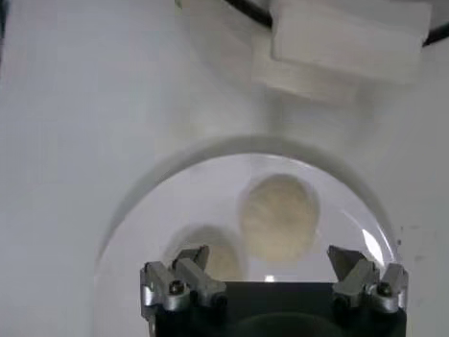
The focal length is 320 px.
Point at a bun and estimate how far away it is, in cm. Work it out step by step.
Location: (278, 216)
Edge pixels: (279, 175), (279, 260)
Span in pixels = 260 - 175 = 85 px
Real span ≈ 9.1 cm
Depth = focal length · real span / span in pixels = 320 · 9.1 / 85 = 34.3 cm
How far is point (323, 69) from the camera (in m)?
0.163
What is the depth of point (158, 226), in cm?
31.1
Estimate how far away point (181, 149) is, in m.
0.334
